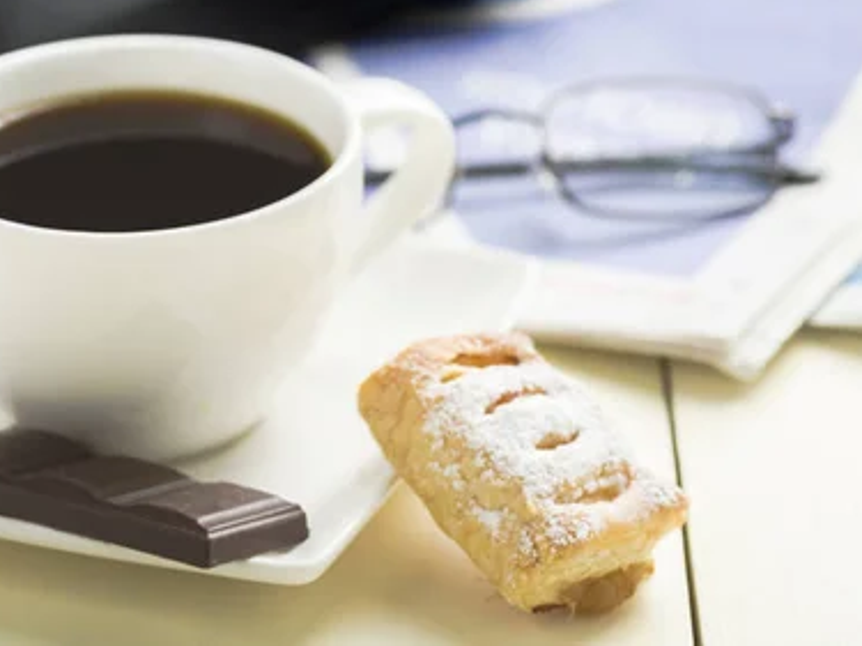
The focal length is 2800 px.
### What's the distance to the white coffee cup at (173, 286) from the camera position, in meters?
Close to 0.476 meters.

### between the eyeglasses at (640, 148) and the dark chocolate piece at (109, 497) which is further from camera
The eyeglasses sits farther back.

### In this picture, how far from the camera is the puff pastry at (520, 470), in meters?
The camera is 0.467 meters from the puff pastry at (520, 470).

